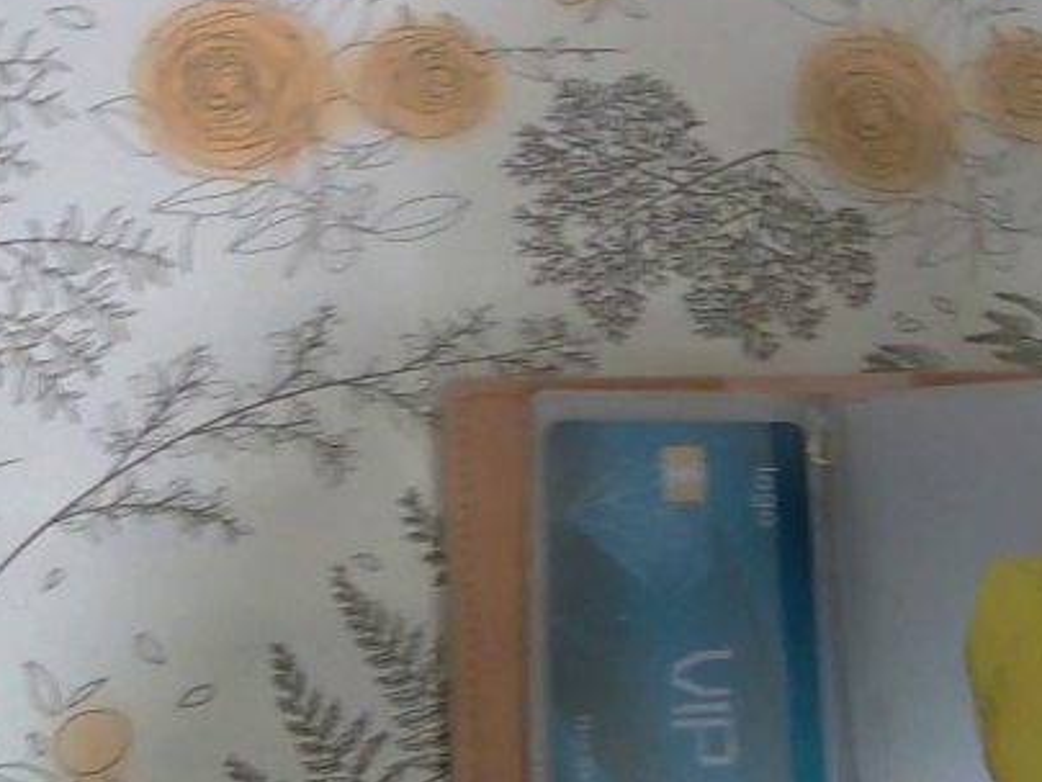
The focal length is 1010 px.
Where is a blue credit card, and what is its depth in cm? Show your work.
Pixel: (677, 752)
Edge pixels: (536, 643), (816, 643)
Size in the image = 816 - 536 = 280 px
True size ≈ 5.7 cm
Distance from the camera = focal length · true size / size in the image = 1010 · 5.7 / 280 = 20.6 cm
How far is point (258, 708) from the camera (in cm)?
18.6
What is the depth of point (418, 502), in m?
0.20
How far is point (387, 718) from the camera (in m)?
0.19
